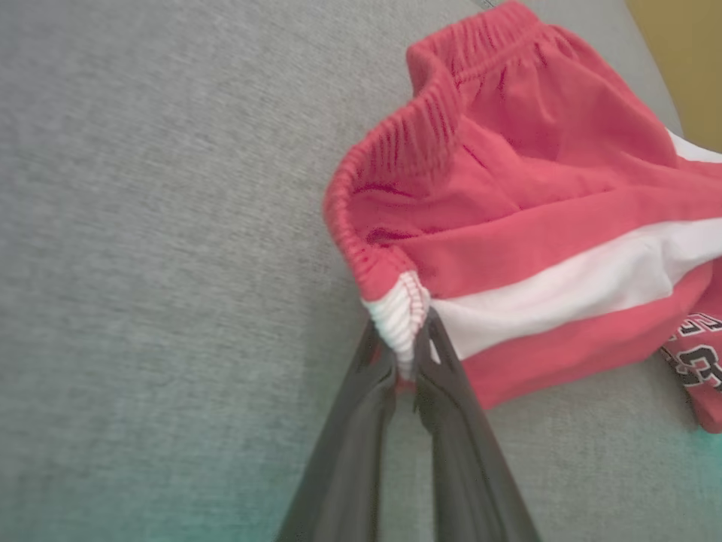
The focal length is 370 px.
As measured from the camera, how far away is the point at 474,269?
104 millimetres

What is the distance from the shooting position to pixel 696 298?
5.50 inches

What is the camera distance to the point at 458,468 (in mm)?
56

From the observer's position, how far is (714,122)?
1.995 feet

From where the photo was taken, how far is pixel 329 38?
0.528 feet

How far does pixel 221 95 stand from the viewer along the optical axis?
4.92 inches

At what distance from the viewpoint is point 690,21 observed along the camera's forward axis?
0.709 meters

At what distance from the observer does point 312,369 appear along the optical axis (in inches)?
4.05

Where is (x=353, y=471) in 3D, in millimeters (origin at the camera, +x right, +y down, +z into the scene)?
(-1, 33, 60)

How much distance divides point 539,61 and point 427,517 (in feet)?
0.516

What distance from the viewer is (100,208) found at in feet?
0.318

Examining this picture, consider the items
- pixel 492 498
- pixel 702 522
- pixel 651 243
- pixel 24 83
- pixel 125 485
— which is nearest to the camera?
pixel 492 498

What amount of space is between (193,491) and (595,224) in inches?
5.67

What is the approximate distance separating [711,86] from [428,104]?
908 mm

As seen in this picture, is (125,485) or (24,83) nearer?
(125,485)

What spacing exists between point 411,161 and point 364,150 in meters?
0.014

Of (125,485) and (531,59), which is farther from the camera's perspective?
(531,59)

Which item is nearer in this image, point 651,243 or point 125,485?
point 125,485

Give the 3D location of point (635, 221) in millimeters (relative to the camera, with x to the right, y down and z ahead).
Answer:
(108, -20, 134)

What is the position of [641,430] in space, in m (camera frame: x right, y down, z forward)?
(0.128, 0.073, 0.150)

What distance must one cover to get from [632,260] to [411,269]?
0.086 m

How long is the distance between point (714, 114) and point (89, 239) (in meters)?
0.937

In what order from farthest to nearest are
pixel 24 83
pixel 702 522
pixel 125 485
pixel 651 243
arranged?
pixel 702 522 → pixel 651 243 → pixel 24 83 → pixel 125 485
